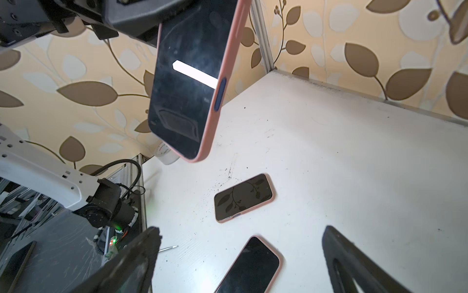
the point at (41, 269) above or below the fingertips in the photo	below
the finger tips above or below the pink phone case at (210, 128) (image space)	below
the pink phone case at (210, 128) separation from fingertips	6.6 centimetres
